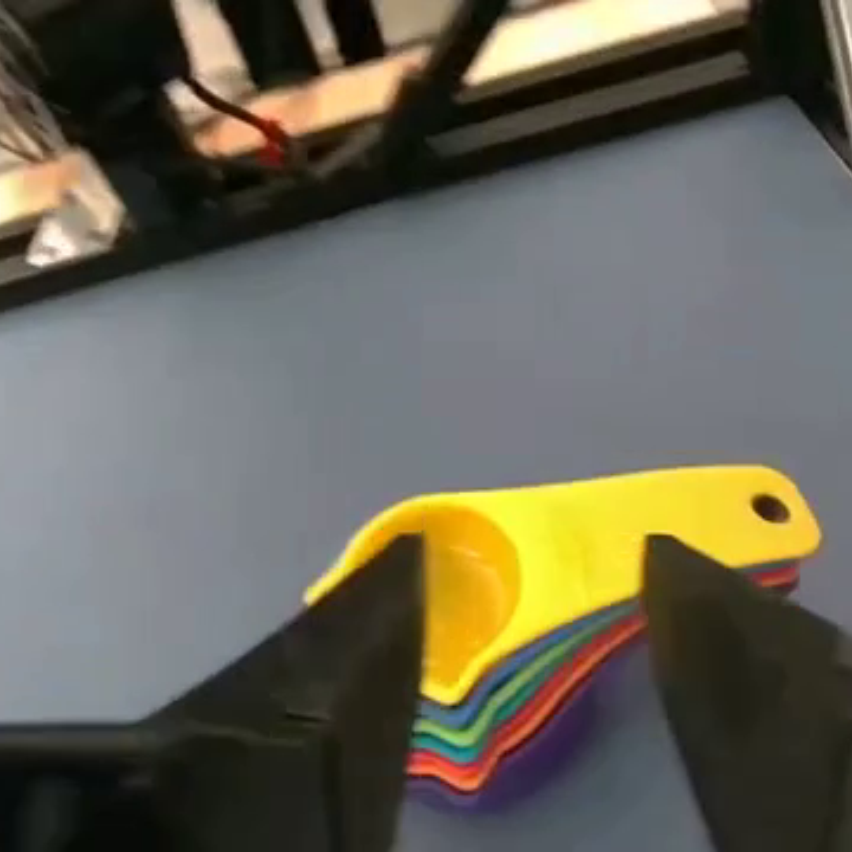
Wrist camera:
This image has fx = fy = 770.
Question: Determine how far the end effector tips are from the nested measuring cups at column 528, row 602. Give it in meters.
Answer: 0.082 meters

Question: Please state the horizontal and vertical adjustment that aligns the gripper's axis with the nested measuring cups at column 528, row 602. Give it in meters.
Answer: 0.005 meters right, 0.048 meters down

